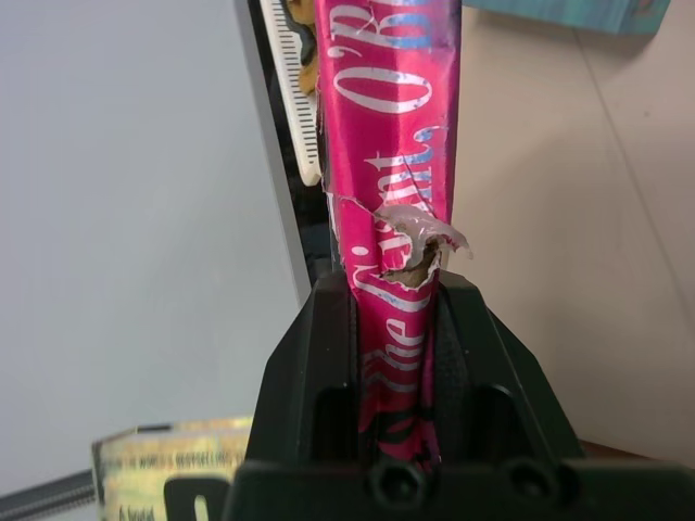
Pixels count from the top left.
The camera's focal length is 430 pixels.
the spot at pixel 393,445 vs the spot at pixel 665,468 nearer camera - the spot at pixel 665,468
camera-to-spot at pixel 629,190 distance - 28 cm
the spot at pixel 313,367 camera range - 6 cm
distance camera to the spot at pixel 355,97 - 7 cm
